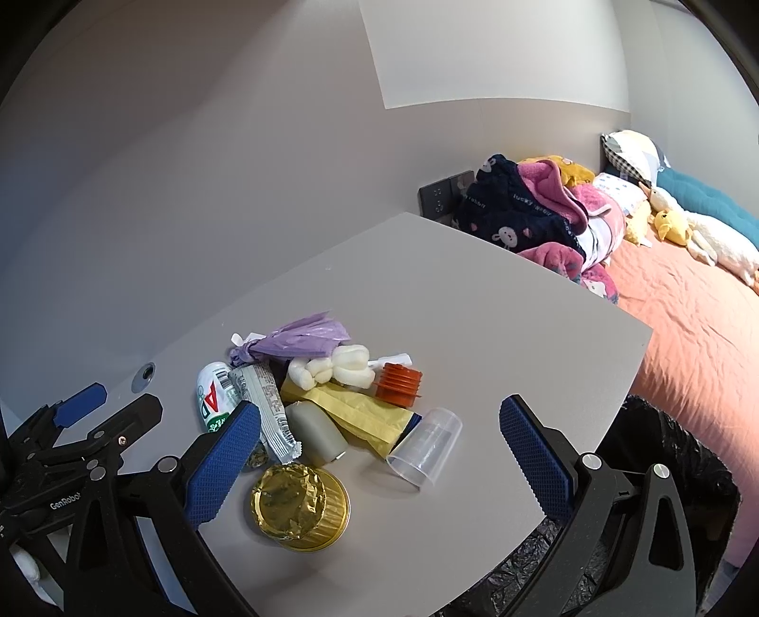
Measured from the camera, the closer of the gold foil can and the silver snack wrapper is the gold foil can.
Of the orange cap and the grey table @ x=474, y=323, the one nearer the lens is the orange cap.
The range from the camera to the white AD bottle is 26.6 cm.
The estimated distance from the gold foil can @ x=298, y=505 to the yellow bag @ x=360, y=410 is 9.6 cm.
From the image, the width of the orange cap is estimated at 3.7 cm.
